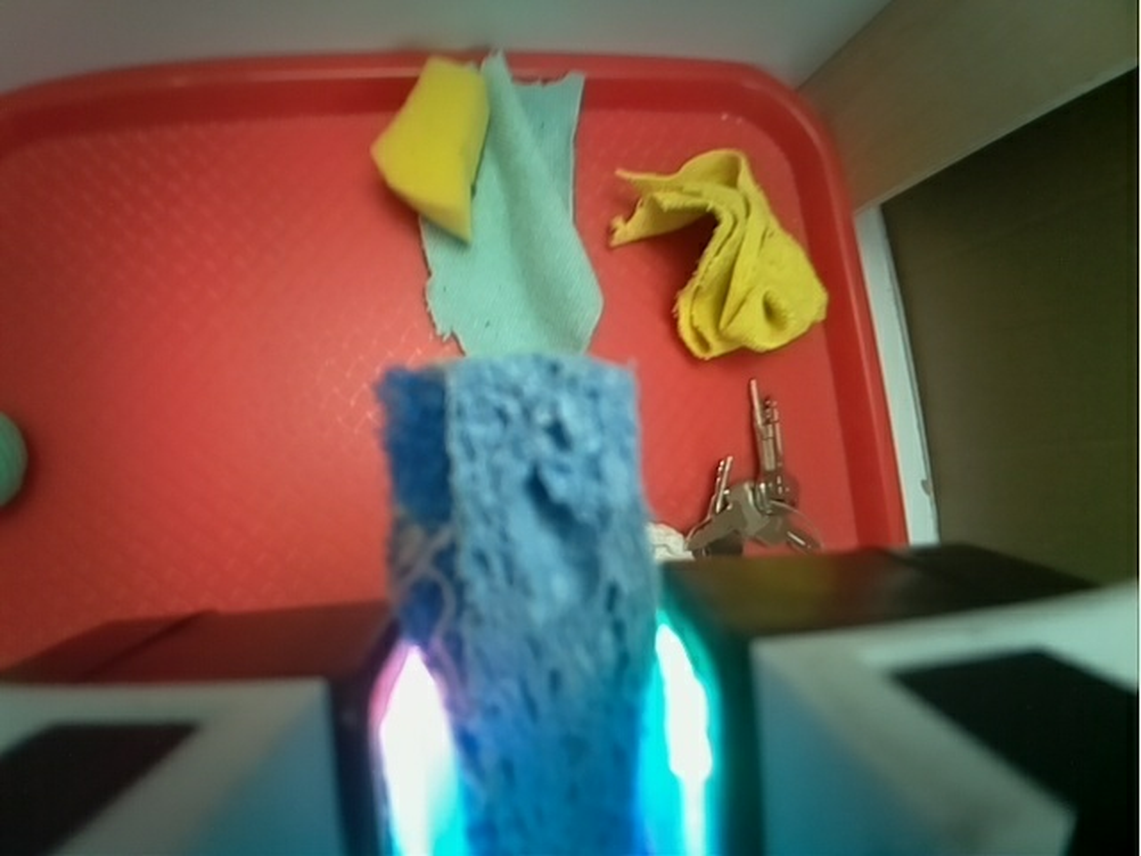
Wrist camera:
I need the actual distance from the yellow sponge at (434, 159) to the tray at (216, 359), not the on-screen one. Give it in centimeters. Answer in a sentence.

The distance of the yellow sponge from the tray is about 11.1 cm.

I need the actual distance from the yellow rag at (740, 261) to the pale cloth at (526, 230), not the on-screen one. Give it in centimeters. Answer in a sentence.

The distance of the yellow rag from the pale cloth is about 8.8 cm.

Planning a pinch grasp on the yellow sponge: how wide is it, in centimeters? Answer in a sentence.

The real width of the yellow sponge is roughly 3.9 cm.

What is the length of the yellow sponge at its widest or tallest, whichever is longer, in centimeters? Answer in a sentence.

The longest measurement of the yellow sponge is around 5.7 cm.

